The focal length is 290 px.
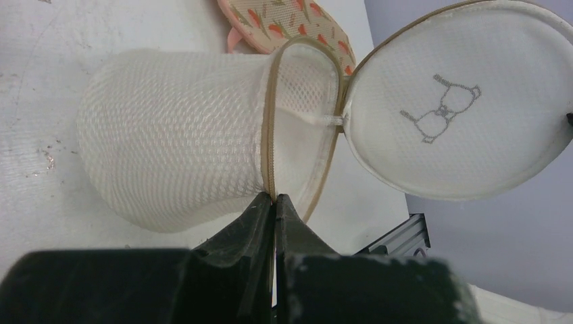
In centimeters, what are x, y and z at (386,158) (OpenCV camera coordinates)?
(8.8, -0.6, 25.2)

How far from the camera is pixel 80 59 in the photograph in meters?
0.307

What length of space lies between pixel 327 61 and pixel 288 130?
0.054m

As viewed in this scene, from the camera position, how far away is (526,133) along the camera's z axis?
210mm

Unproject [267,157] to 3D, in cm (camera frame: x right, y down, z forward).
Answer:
(-0.8, -0.4, 14.0)

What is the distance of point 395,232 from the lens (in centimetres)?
68.0

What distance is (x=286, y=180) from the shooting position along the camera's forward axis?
208 mm

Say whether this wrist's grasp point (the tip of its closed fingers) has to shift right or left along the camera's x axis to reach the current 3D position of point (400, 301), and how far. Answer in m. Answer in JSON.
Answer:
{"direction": "right", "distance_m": 0.017}

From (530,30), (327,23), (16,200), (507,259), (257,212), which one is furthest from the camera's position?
(507,259)

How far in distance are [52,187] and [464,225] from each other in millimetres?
792

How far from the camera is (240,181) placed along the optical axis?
0.151 meters

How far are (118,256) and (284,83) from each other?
0.178m

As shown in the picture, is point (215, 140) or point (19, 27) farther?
point (19, 27)

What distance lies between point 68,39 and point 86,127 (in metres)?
0.186

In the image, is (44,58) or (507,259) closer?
(44,58)

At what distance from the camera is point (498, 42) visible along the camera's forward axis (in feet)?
0.637

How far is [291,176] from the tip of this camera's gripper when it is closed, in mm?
63

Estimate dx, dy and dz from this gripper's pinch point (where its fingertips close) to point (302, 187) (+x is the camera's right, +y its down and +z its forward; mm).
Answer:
(18, -1, 65)

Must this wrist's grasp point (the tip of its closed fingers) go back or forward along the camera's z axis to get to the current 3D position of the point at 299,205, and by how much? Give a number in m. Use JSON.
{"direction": "forward", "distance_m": 0.060}

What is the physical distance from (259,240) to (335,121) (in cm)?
15.5

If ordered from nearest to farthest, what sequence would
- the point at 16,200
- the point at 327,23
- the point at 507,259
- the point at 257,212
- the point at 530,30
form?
the point at 257,212 < the point at 530,30 < the point at 16,200 < the point at 327,23 < the point at 507,259

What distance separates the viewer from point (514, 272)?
0.641m

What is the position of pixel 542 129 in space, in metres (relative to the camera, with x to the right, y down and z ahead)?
(0.183, -0.026, 0.205)

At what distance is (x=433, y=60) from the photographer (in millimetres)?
207

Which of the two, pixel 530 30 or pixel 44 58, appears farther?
pixel 44 58

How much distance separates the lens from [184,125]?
0.536ft

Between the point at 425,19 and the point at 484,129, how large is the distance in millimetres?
93
